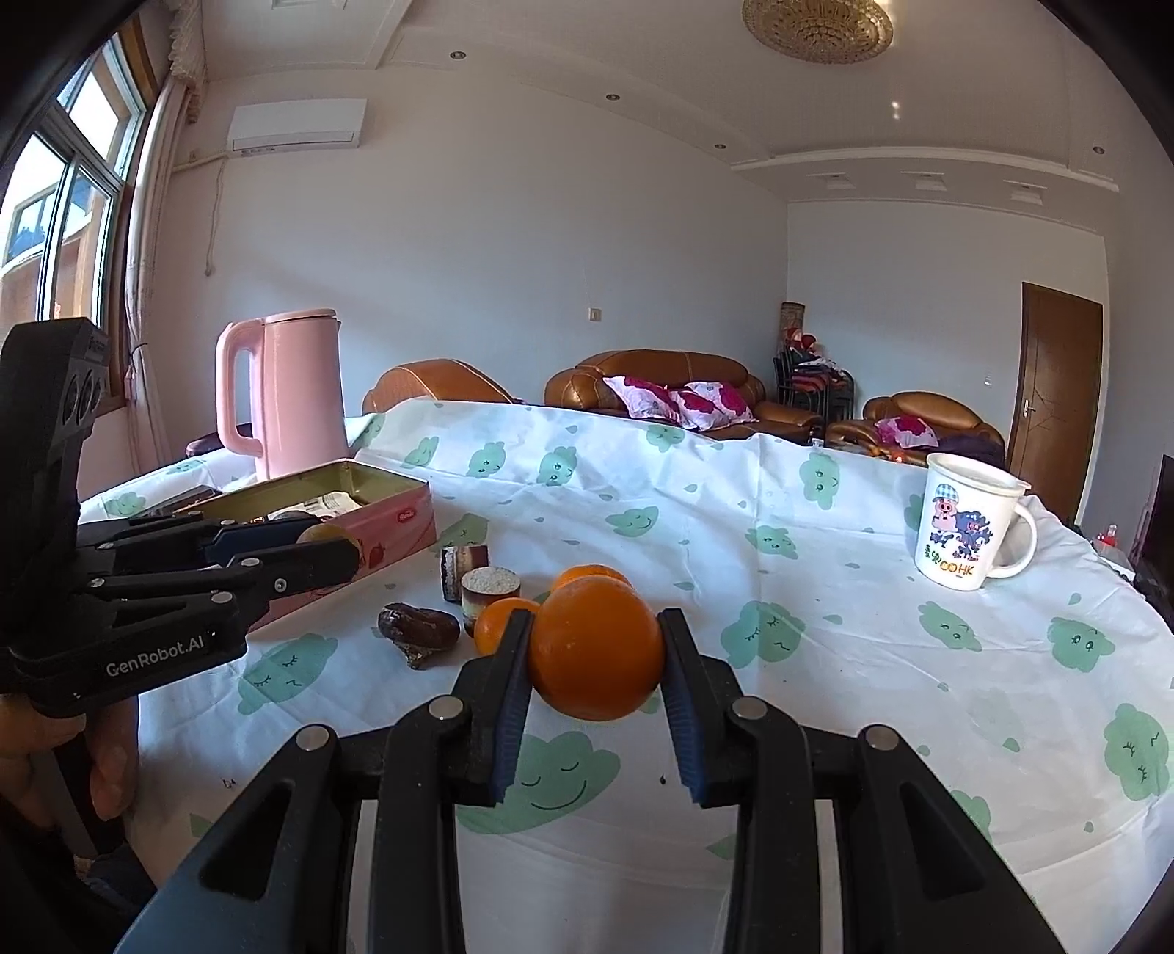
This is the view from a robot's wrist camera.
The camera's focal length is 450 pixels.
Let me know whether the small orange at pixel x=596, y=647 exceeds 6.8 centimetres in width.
No
